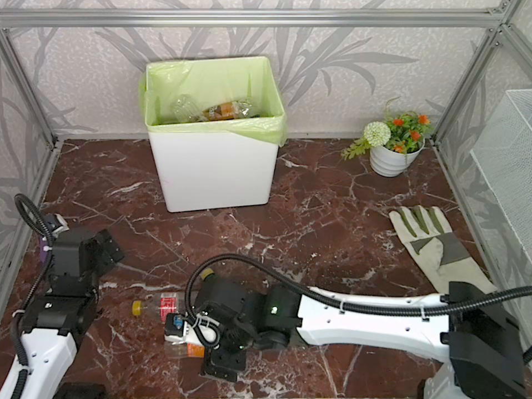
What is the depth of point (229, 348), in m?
0.664
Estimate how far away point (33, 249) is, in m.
1.000
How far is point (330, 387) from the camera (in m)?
0.801
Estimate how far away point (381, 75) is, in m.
1.132
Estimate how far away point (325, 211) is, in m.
1.074
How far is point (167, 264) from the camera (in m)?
0.973
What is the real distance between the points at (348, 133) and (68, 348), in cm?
101.8
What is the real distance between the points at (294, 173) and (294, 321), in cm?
66.0
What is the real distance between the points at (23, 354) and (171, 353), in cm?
36.6
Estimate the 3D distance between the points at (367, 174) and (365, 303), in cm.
70.4
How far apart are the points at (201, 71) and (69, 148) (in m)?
0.509
